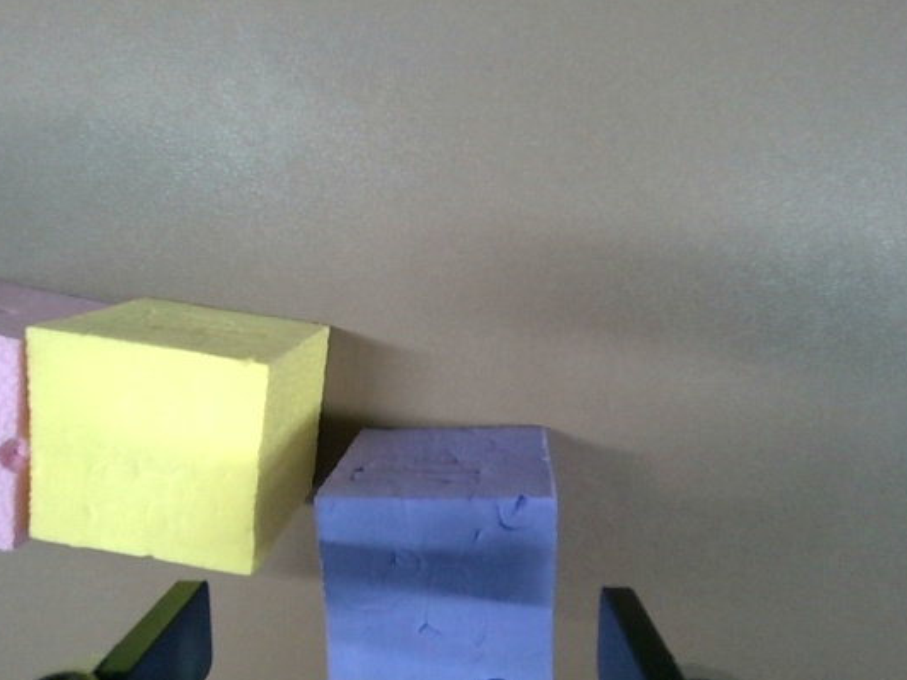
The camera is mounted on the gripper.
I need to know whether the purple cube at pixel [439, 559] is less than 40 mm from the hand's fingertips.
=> Yes
